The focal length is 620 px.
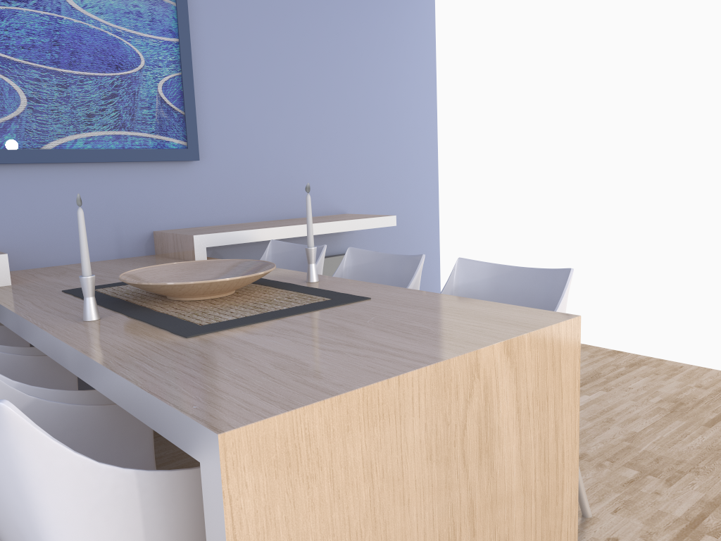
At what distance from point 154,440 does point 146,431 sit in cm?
131

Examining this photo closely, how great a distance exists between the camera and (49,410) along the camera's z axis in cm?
132

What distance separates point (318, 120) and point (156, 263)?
148cm

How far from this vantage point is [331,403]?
3.45ft

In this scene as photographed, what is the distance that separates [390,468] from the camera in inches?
45.6

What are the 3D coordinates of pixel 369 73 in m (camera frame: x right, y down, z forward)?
(0.06, -1.28, 4.07)

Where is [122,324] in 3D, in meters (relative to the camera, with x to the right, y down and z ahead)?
(-0.63, 0.14, 1.66)

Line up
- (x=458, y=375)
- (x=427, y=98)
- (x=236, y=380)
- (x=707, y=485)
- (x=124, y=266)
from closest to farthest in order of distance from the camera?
1. (x=236, y=380)
2. (x=458, y=375)
3. (x=707, y=485)
4. (x=124, y=266)
5. (x=427, y=98)

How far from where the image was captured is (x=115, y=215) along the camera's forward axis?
3.09m

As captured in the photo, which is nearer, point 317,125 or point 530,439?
point 530,439

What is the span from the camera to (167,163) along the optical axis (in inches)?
128

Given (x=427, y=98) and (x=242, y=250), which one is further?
(x=427, y=98)

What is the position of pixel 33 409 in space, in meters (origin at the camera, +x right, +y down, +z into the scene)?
(-0.68, 0.29, 1.30)

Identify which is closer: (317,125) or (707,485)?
(707,485)

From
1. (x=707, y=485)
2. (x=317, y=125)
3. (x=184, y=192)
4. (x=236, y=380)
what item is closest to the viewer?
(x=236, y=380)

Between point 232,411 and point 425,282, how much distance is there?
366 centimetres

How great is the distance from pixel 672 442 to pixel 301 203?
7.72 feet

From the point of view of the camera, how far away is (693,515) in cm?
194

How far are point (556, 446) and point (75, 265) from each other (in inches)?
92.3

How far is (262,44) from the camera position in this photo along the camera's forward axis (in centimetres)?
354

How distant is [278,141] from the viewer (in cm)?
367

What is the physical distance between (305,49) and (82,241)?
243 cm

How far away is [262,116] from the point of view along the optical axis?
3.58 meters
